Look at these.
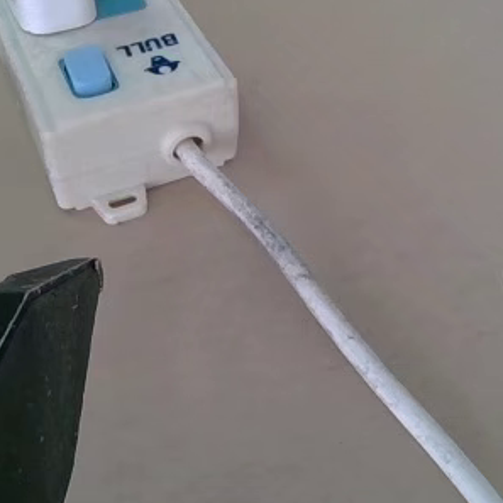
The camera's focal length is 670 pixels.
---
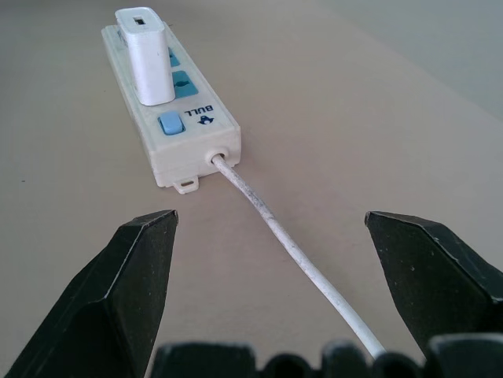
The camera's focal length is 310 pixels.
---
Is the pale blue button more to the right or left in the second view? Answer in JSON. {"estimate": "left"}
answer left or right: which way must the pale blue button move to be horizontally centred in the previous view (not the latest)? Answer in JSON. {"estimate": "right"}
